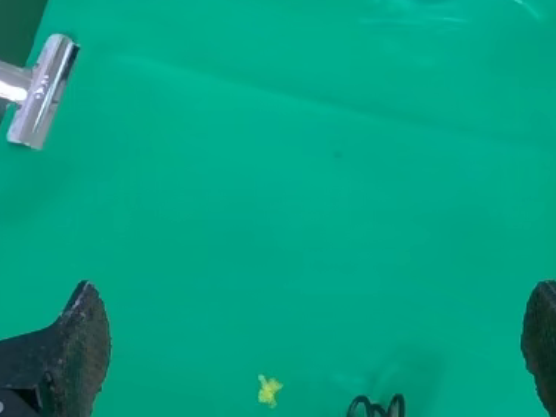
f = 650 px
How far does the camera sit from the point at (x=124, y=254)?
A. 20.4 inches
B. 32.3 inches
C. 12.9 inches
C.
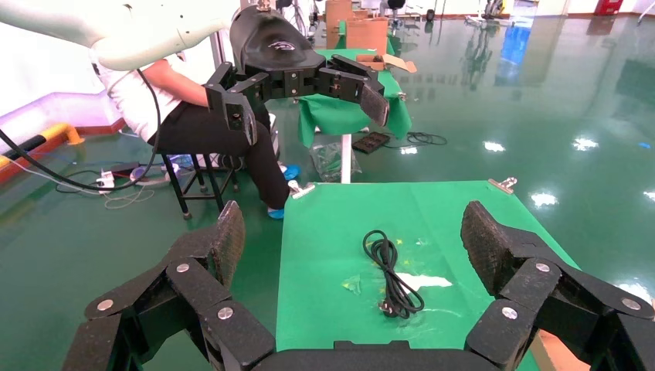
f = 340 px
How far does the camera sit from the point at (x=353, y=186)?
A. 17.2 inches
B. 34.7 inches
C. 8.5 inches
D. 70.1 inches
B.
